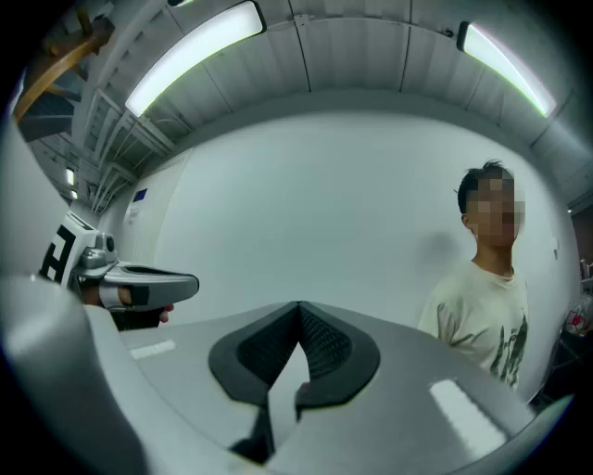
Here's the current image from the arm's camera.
> does the surface at 364,154 sit further than 0.3 m away from the lens
Return a boolean.
True
> Report the point-to-point distance between the surface at 364,154 and the surface at 387,261. Report lengths in meters.
0.443 m.
> What depth would a depth sensor at the camera report for the surface at 353,220? Report lengths in meters.
0.448 m.
> Give me the range from the camera to the surface at 245,270. Report lengths in meters.
0.472 m.
> Between the surface at 353,220 and the surface at 245,270, what's the distance? Report lengths in meters.
0.416 m.
